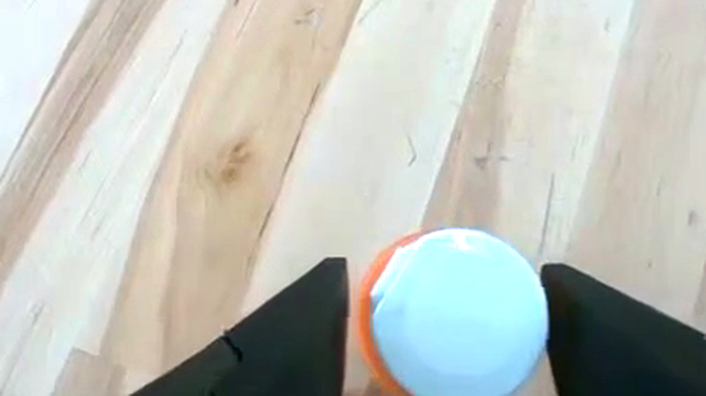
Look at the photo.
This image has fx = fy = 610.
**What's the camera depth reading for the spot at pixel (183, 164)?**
0.210 metres

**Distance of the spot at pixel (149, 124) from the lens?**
0.212 metres

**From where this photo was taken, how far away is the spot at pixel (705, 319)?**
0.198 metres

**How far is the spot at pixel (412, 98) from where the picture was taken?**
0.212 metres

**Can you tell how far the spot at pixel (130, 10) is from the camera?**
0.219 metres

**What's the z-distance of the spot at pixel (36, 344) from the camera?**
0.201 metres

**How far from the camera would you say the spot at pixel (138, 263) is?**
0.205 metres

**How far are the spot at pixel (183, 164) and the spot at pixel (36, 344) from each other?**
0.073 metres

